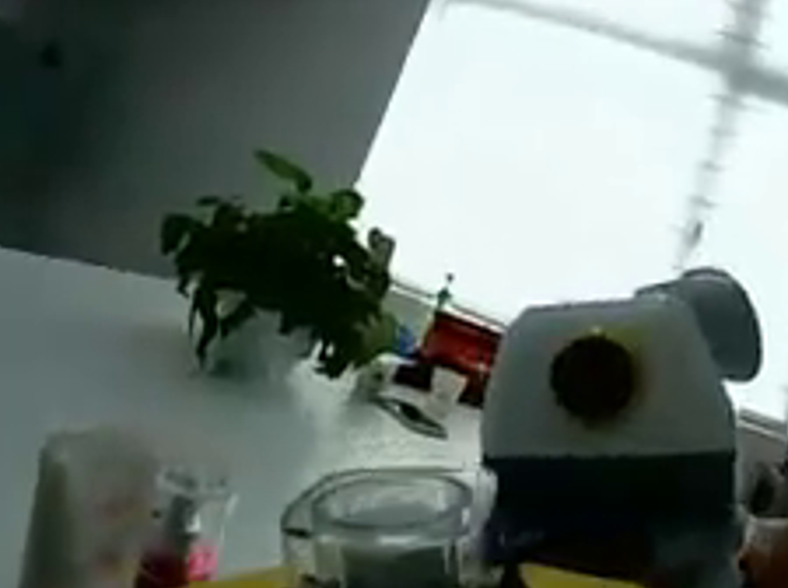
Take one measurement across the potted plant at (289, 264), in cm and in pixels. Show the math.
Physical size ≈ 34.3 cm
Edges: (169, 264), (386, 264)
Size in pixels = 386 - 169 = 217 px
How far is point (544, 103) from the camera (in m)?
2.621
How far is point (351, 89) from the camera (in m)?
2.806
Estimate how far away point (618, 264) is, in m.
2.460
